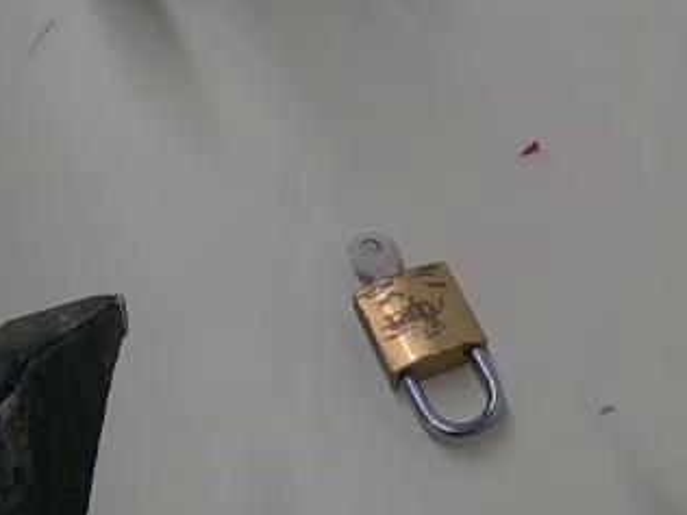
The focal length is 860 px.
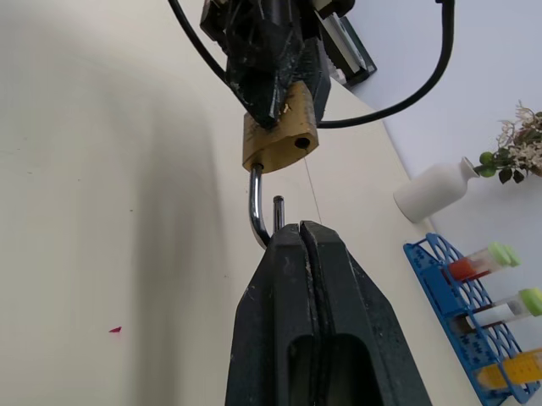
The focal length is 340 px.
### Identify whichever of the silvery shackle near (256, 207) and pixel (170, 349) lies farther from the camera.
pixel (170, 349)

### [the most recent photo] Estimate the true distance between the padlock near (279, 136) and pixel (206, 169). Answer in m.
0.215 m

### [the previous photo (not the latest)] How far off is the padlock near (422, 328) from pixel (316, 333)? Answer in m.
0.027 m

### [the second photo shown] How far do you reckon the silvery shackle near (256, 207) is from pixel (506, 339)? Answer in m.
0.569 m

